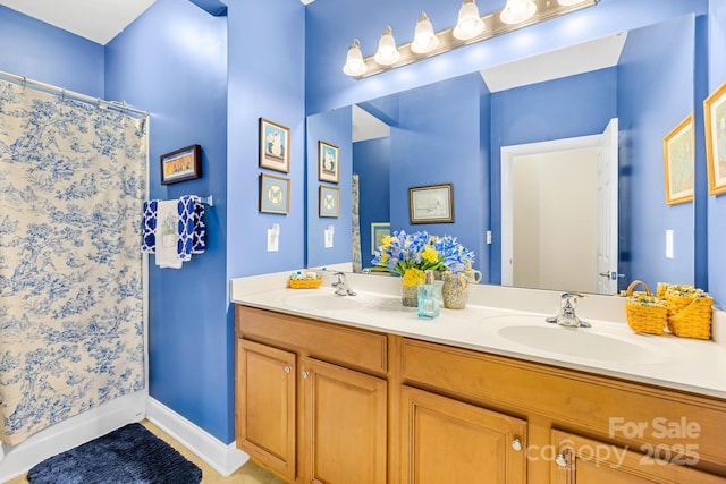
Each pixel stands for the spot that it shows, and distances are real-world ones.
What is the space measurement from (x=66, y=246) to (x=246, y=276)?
1.05 meters

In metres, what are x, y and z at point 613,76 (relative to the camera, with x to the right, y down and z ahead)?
(0.98, -0.65, 1.25)

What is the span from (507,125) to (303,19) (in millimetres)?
1498

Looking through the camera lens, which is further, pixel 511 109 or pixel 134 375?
pixel 134 375

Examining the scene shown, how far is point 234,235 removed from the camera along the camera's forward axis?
165 centimetres

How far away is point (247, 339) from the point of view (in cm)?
160

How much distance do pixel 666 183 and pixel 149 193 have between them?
2.68 m

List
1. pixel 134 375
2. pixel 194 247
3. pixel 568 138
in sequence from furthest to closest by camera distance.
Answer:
pixel 134 375 > pixel 194 247 > pixel 568 138

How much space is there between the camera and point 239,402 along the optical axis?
163 centimetres

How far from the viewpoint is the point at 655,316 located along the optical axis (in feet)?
3.32

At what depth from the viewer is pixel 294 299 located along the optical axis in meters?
1.63

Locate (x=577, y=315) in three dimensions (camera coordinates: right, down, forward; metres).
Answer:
(0.83, 0.29, 1.23)

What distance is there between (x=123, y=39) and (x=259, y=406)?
265 centimetres

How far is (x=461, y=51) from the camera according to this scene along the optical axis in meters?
1.51

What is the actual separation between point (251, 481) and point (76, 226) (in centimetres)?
169

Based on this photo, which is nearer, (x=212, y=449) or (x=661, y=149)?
(x=661, y=149)

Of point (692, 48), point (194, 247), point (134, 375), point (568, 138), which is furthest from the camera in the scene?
point (134, 375)

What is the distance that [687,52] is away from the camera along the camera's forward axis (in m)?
1.05

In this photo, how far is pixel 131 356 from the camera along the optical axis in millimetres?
2055

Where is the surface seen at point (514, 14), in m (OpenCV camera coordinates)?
(0.62, -0.93, 1.30)

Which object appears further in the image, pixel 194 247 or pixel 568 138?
pixel 194 247

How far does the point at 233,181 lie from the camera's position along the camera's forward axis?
1634 millimetres

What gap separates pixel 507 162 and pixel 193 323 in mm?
1879
